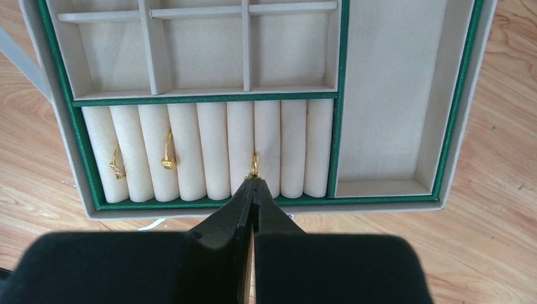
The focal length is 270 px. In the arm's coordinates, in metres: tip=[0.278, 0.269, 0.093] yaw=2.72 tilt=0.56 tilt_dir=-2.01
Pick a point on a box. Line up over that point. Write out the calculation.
Box: at (385, 56)
Spot straight below the gripper: (256, 173)
Offset right in the picture ≈ 0.074 m
Offset up in the picture ≈ 0.067 m
Picture right, in the arm's axes = (cos(yaw), sin(yaw)) = (cos(2.72), sin(2.72)) = (-0.912, 0.409)
Picture up, in the arm's axes = (-sin(yaw), cos(yaw)) = (-0.409, -0.912)
Move = offset right * picture right + offset up * picture up = 0.074 * (-0.912, 0.409) + 0.067 * (-0.409, -0.912) = (-0.095, -0.031) m
Target = tip + move = (0.278, 0.269) + (-0.095, -0.031) = (0.183, 0.238) m
Distance to move = sqrt((-0.095)^2 + (-0.031)^2) = 0.100 m
Already lined up (within 0.02 m)? 0.100 >= 0.02, so no
